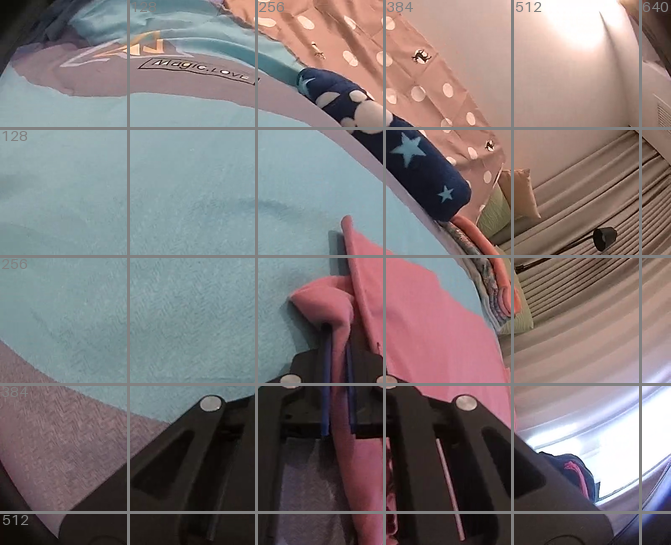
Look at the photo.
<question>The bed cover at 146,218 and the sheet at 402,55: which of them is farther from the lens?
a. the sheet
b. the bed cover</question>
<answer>a</answer>
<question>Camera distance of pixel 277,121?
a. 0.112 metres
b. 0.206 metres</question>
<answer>b</answer>
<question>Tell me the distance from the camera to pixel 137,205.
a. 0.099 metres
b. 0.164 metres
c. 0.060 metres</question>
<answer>a</answer>
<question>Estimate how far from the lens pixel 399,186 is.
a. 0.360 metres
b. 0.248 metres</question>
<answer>a</answer>
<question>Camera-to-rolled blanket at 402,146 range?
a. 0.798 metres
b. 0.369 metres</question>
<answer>b</answer>
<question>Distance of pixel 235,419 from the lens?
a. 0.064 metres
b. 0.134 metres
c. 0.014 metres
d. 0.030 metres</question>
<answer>a</answer>
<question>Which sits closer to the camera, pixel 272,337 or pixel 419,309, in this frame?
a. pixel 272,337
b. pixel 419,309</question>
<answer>a</answer>
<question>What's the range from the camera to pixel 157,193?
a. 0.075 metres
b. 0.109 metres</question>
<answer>b</answer>
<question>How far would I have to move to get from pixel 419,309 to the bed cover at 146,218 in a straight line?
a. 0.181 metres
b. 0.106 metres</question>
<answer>a</answer>
